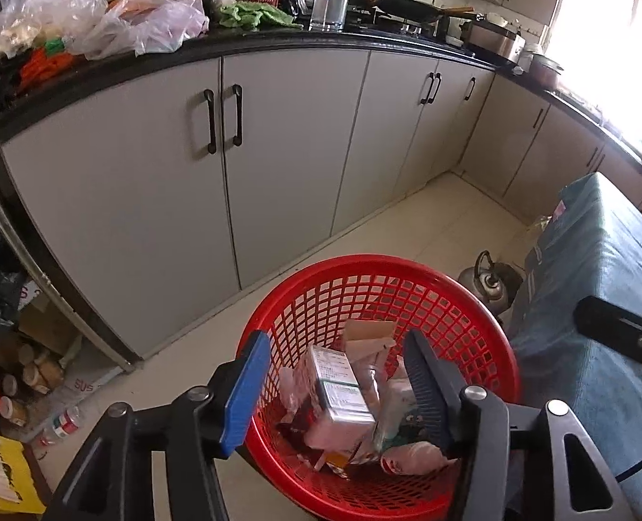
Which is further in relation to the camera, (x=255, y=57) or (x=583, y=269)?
(x=255, y=57)

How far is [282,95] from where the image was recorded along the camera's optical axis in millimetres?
527

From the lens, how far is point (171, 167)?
0.46 meters

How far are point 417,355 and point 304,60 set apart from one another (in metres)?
0.60

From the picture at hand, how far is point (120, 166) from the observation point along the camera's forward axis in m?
0.38

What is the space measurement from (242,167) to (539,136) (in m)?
1.55

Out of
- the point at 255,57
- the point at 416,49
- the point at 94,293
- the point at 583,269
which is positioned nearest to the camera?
the point at 583,269

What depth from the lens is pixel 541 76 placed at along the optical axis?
116.4 centimetres

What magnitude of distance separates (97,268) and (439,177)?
1729mm

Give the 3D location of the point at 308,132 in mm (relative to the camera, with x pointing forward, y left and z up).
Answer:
(657, 32, 306)

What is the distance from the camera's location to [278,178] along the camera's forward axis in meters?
0.69

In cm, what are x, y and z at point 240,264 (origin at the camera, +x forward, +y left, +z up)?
(81.1, 22.8, -1.1)

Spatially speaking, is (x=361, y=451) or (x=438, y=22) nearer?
(x=361, y=451)

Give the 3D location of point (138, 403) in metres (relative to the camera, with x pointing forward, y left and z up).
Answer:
(0.657, 0.537, -0.413)

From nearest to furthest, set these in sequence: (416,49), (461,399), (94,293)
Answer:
(461,399), (94,293), (416,49)

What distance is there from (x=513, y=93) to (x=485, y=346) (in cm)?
164.8

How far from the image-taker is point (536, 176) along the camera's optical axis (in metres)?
1.29

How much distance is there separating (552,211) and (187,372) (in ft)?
6.29

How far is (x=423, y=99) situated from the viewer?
0.89 metres

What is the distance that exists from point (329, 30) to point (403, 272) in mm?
582

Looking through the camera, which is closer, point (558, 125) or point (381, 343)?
point (381, 343)

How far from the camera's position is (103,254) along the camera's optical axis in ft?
1.48

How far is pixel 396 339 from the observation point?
28.3 cm
